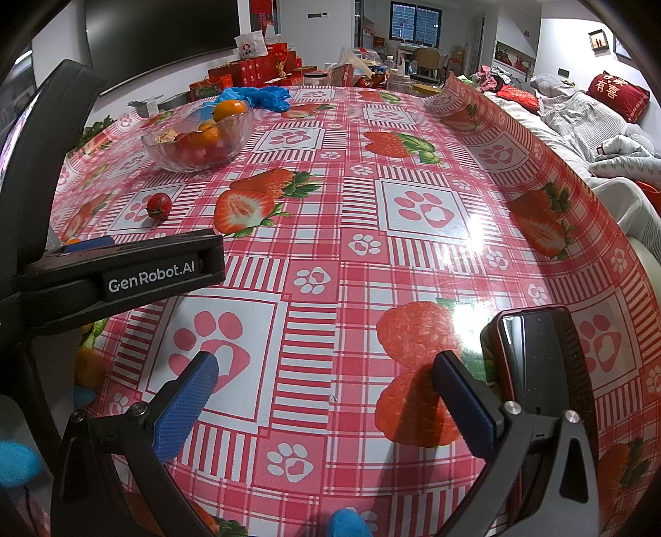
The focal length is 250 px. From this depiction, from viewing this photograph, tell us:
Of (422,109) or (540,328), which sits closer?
(540,328)

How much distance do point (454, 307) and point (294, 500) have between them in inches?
5.00

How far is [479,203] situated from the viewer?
0.622 feet

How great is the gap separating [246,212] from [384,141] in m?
0.185

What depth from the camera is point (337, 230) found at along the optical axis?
0.165 metres

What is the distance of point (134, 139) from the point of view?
0.361 m

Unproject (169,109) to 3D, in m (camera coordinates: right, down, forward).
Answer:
(-1.245, -1.393, 1.400)

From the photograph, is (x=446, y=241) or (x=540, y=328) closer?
(x=540, y=328)

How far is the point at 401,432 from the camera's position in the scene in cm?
9.4

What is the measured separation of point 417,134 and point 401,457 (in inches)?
13.50

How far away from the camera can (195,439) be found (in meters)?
0.090

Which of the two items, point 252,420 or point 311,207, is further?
point 311,207

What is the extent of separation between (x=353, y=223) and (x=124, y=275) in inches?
5.52

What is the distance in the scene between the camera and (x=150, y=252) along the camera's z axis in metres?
0.076

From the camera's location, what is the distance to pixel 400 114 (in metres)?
0.328

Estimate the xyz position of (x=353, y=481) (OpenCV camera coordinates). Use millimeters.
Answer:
(13, 84, 82)

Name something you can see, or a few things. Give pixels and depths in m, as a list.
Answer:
- red case [533,355]: 0.098 m
- tomato [159,205]: 0.167 m
- bowl [198,143]: 0.185 m

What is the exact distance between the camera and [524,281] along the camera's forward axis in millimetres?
140
